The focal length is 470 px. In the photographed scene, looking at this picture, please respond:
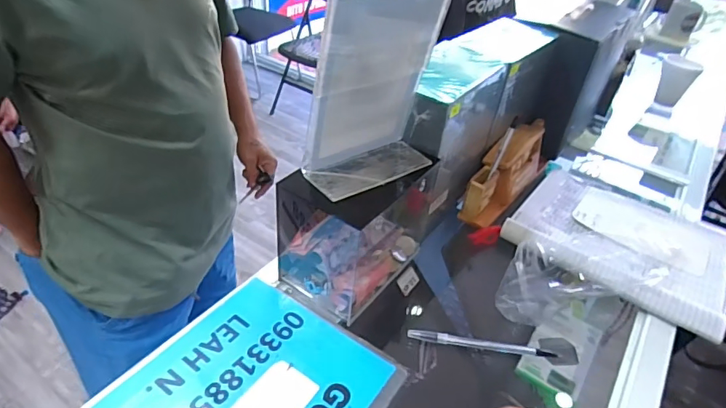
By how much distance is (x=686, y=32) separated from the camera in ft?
4.128

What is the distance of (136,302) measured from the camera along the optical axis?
81.6cm

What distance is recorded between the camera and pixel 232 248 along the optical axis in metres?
1.100

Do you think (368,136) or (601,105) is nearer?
(368,136)

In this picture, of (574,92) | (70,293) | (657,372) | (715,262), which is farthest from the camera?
(70,293)

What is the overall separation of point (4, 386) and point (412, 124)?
5.490ft

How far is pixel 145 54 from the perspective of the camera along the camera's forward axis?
684 millimetres

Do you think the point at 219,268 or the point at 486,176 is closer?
the point at 486,176

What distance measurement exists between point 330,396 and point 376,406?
0.042 meters

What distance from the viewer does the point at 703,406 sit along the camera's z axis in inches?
64.57

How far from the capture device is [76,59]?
2.043 feet

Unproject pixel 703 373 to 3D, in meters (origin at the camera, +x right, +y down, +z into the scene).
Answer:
(1.155, 0.575, 1.631)

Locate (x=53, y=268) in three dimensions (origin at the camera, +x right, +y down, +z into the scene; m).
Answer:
(-0.543, 0.112, 0.825)

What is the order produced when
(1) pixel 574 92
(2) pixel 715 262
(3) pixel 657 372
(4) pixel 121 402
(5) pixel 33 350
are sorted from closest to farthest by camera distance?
(4) pixel 121 402
(3) pixel 657 372
(2) pixel 715 262
(1) pixel 574 92
(5) pixel 33 350

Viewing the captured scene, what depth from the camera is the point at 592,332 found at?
2.579 feet

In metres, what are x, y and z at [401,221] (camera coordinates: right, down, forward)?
(0.047, 0.021, 0.582)

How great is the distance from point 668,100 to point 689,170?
0.259 m

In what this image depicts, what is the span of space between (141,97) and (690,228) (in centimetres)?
79.5

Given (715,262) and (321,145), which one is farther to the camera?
(715,262)

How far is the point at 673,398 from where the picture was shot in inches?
66.09

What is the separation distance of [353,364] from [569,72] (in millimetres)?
521

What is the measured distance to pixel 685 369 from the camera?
1.645m

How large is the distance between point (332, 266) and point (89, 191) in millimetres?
481
